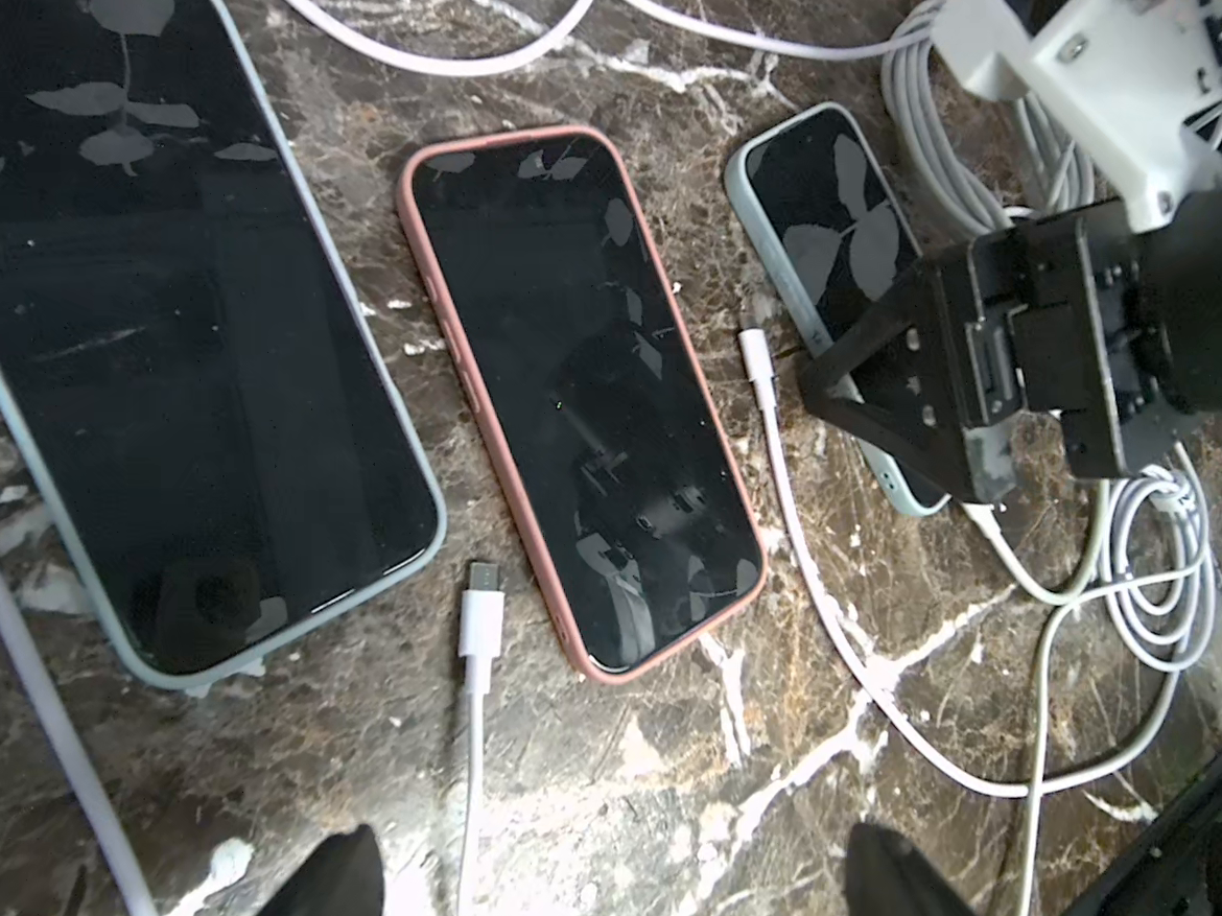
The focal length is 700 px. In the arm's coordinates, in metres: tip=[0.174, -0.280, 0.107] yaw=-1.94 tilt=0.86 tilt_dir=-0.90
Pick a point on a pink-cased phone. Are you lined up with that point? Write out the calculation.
Pink-cased phone: pixel (569, 130)
Spot straight below the gripper: (420, 763)
Error right in the image ≈ 0.031 m
Error up in the image ≈ 0.172 m
Image right, in the arm's axes = (cos(yaw), sin(yaw)) = (cos(-1.94), sin(-1.94)) = (-0.361, -0.933)
Image up, in the arm's axes = (-sin(yaw), cos(yaw)) = (0.933, -0.361)
Move = error right × image right + error up × image up = 0.031 × (-0.361, -0.933) + 0.172 × (0.933, -0.361) = (0.149, -0.091) m
New position = tip + move = (0.174, -0.280) + (0.149, -0.091) = (0.323, -0.371) m
Length of the move = √(0.149² + (-0.091)²) = 0.175 m
Lined up (within 0.02 m)? 0.175 ≥ 0.02, so no
